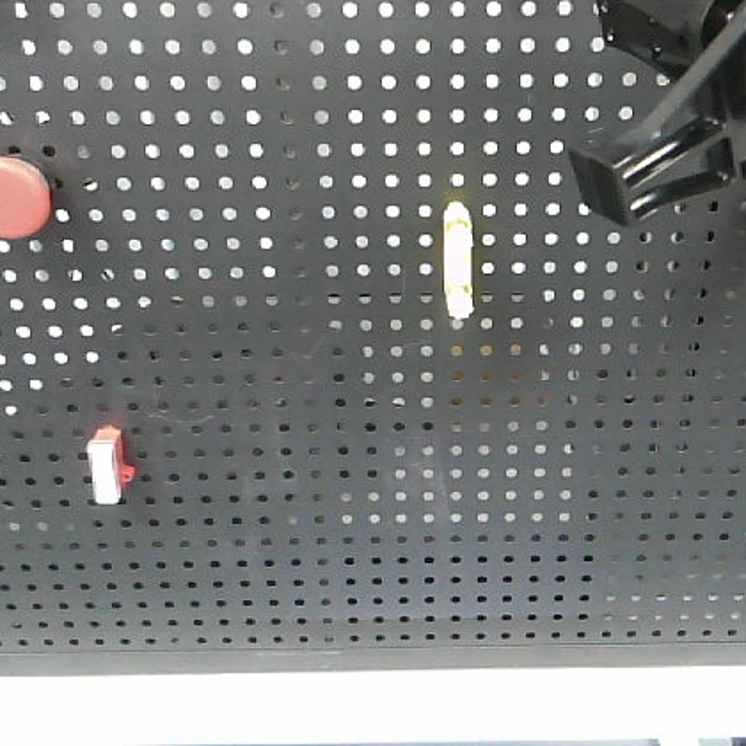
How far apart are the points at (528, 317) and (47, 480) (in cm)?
28.7
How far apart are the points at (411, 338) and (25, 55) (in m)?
0.223
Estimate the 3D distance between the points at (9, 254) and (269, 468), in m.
0.174
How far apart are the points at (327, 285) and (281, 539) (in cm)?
16.7
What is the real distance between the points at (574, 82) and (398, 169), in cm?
9.1
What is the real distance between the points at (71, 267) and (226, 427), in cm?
11.6
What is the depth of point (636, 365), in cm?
46.7
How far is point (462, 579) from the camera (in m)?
0.534
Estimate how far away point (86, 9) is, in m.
0.383
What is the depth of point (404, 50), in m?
0.392
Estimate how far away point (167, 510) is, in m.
0.505
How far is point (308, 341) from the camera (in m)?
0.459
